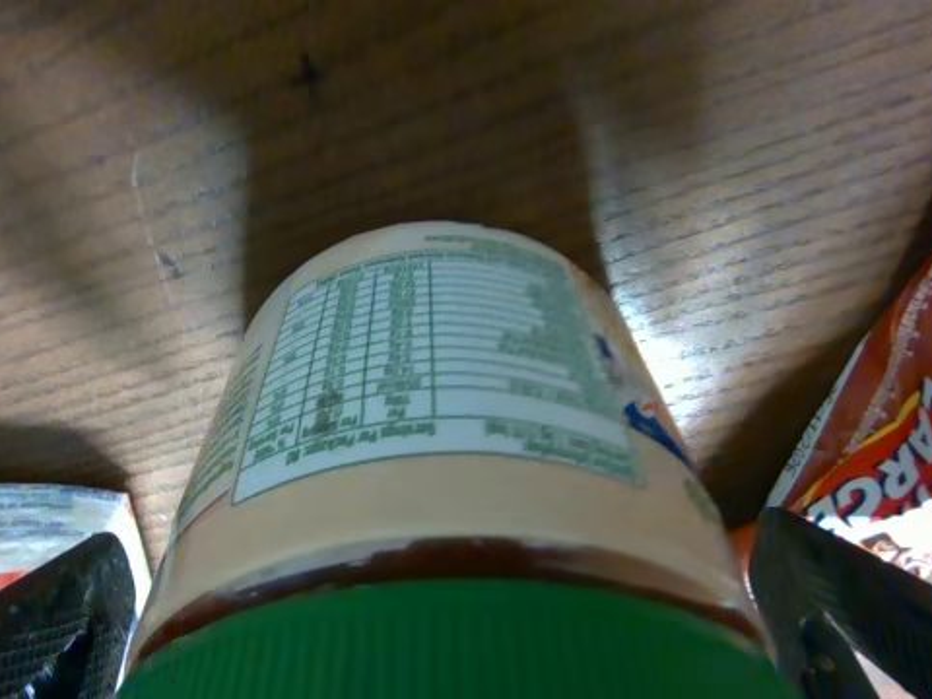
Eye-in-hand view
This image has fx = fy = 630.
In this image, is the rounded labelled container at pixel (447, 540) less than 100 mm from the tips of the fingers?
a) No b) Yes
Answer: b)
